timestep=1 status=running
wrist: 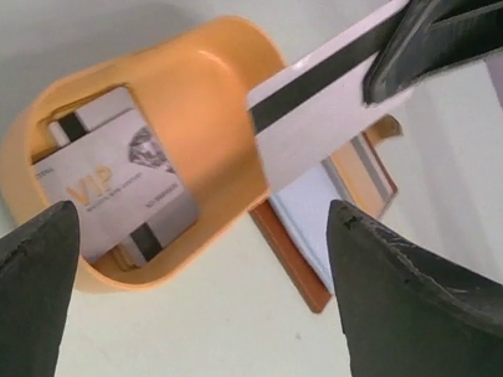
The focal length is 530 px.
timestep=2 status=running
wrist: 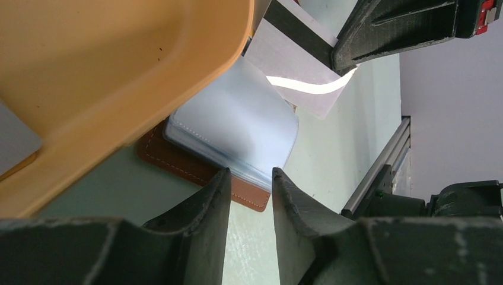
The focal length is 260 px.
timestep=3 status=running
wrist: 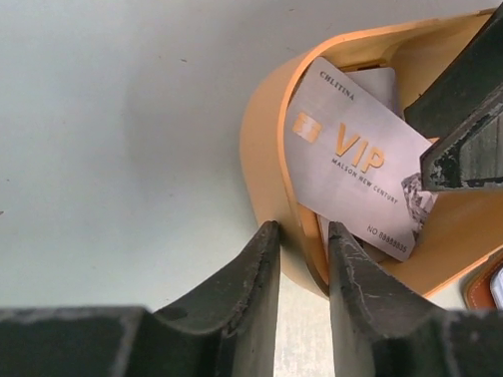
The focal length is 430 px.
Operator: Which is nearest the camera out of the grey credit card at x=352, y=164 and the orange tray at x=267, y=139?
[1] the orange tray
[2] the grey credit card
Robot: [1]
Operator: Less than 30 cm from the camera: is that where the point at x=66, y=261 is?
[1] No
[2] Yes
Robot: [2]
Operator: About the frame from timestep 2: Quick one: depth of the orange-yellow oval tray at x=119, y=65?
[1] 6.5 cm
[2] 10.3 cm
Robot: [2]
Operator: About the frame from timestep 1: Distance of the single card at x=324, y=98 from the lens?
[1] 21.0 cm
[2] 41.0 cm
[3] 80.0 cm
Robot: [1]
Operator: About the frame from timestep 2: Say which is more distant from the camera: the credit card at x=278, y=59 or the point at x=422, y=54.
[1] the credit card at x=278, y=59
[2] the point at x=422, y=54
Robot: [2]
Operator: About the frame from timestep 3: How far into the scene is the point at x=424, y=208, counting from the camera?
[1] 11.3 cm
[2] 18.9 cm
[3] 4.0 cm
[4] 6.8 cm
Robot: [2]
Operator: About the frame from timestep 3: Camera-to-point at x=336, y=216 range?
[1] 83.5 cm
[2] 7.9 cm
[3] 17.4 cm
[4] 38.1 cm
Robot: [3]
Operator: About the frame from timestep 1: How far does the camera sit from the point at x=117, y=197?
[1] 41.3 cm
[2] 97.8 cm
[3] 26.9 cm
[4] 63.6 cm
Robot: [3]
